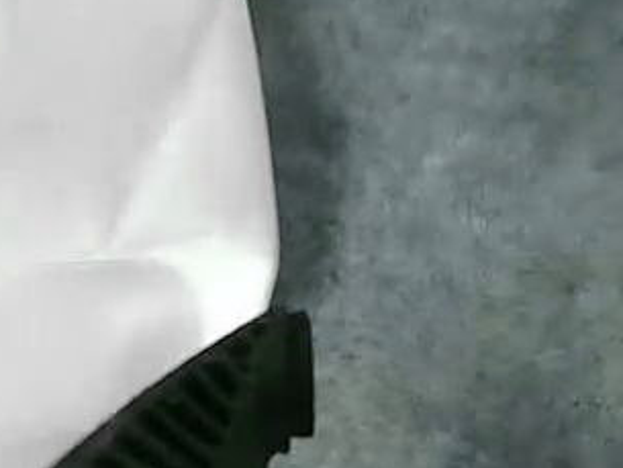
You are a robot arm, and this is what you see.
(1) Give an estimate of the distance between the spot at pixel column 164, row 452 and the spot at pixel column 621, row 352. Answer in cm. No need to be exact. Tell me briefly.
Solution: That's roughly 12 centimetres.
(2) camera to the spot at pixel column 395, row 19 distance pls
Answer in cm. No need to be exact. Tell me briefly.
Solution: Close to 17 centimetres.
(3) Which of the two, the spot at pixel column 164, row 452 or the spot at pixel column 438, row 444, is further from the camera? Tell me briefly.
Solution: The spot at pixel column 438, row 444, it's more distant.
